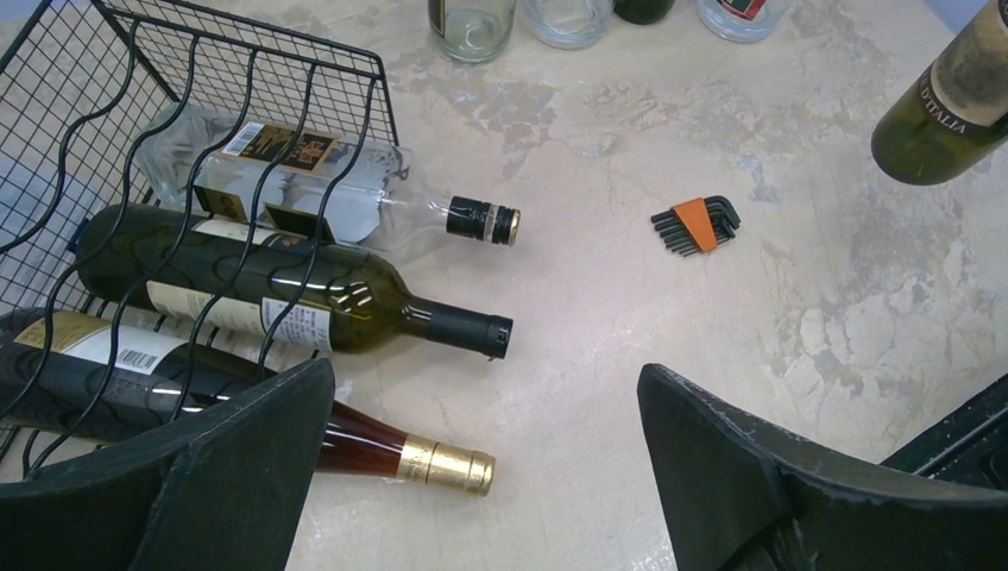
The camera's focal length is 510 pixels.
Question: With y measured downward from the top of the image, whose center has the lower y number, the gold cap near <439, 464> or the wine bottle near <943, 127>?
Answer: The wine bottle

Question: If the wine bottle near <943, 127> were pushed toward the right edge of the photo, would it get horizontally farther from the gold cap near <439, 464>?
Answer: Yes

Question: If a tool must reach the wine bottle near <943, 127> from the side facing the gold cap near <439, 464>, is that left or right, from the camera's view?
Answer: Left

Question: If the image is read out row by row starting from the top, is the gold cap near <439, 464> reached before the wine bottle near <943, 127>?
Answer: No

